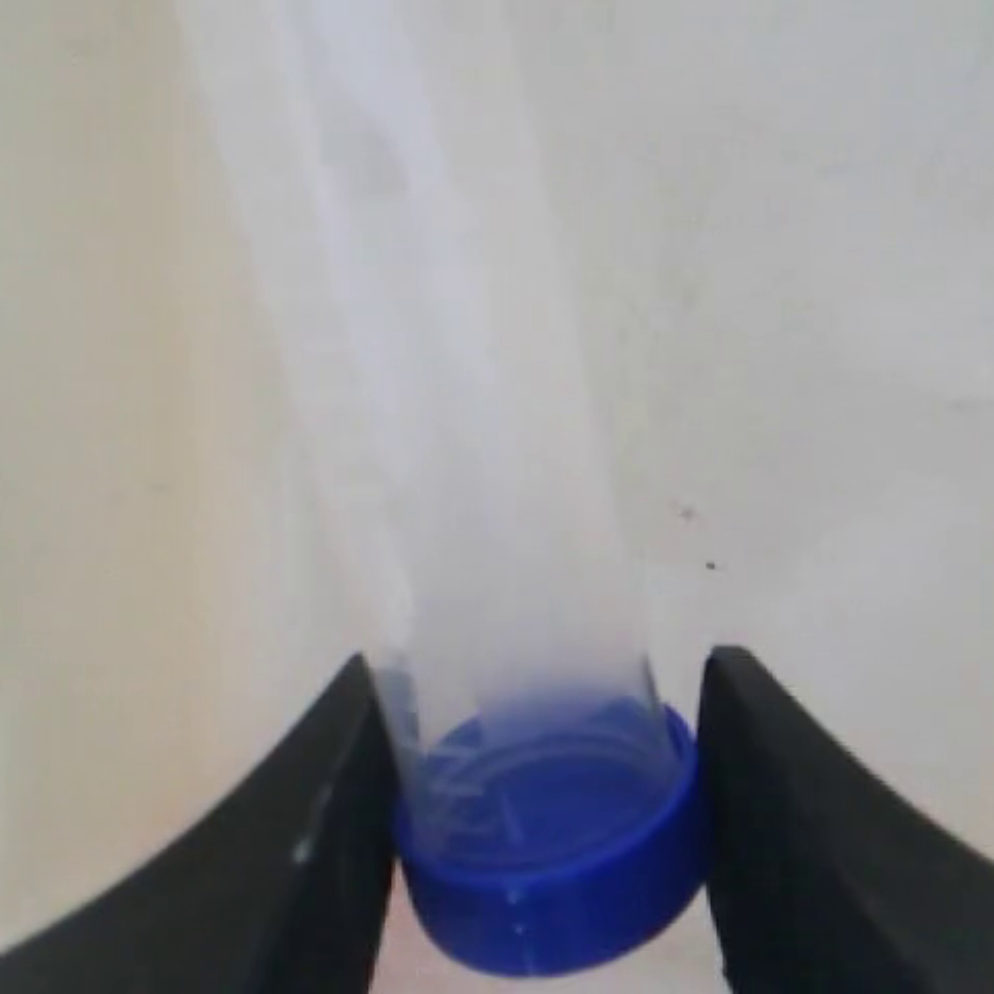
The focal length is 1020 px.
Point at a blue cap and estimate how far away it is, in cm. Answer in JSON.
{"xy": [537, 912], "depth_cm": 8.8}
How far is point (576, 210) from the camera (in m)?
0.14
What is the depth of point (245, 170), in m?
0.14
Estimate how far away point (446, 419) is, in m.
0.15
